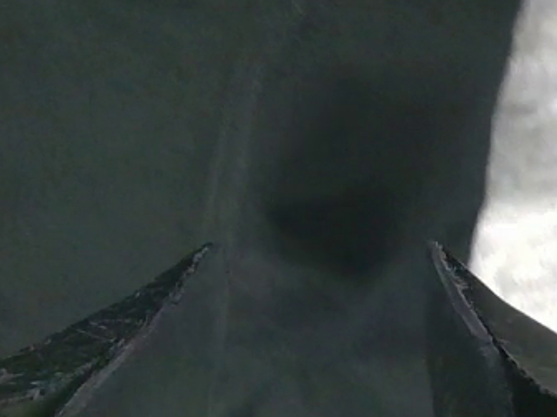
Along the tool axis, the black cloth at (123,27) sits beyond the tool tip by 6.2 centimetres.
